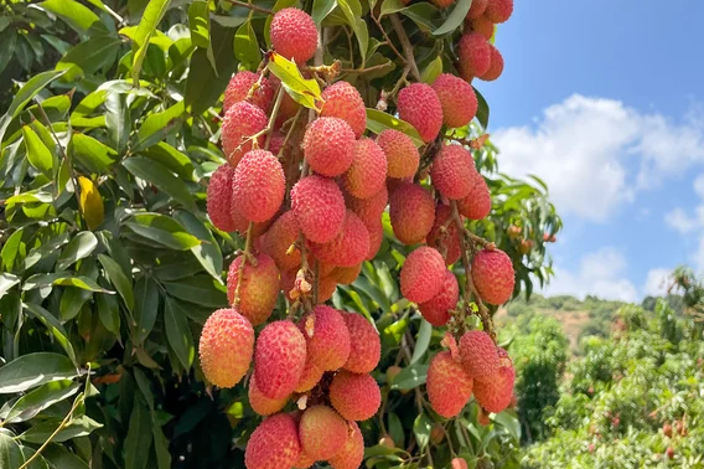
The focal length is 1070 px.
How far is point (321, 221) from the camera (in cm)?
46.6
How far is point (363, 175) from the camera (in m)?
0.482
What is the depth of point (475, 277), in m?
0.527
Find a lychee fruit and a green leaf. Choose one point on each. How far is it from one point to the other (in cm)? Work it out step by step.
Lychee fruit: pixel (226, 348), depth ≈ 46.8 cm
Green leaf: pixel (149, 29), depth ≈ 56.3 cm
Gap across the image ≈ 16.6 cm
Depth gap = 56.3 − 46.8 = 9.5 cm
Total distance = √(gap across the image² + depth gap²) = √(16.6² + 9.5²) = 19.1 cm
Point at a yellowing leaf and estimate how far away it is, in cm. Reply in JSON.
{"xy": [91, 202], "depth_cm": 76.9}
